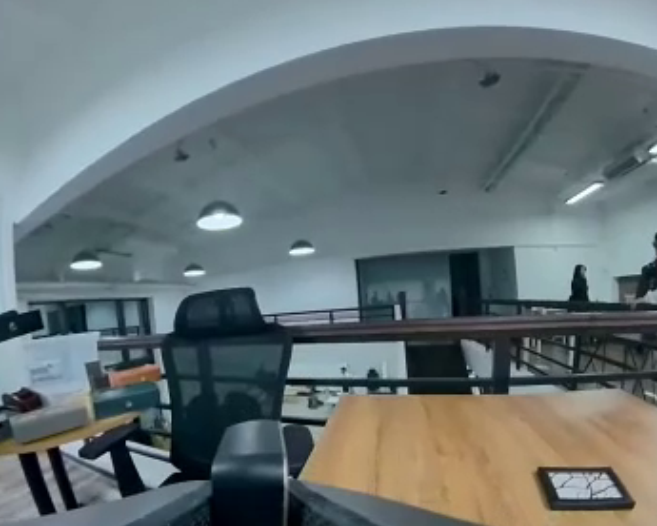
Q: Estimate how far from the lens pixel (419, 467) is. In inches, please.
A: Its depth is about 19.1 inches.
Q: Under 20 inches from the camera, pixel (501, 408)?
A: No.
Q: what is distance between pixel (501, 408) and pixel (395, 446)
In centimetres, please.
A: They're about 40.7 centimetres apart.
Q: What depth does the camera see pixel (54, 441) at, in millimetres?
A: About 500 millimetres.
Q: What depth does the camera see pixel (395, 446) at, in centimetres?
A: It's about 57.8 centimetres away.
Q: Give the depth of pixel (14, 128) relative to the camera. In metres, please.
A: The camera is 1.731 metres from pixel (14, 128).
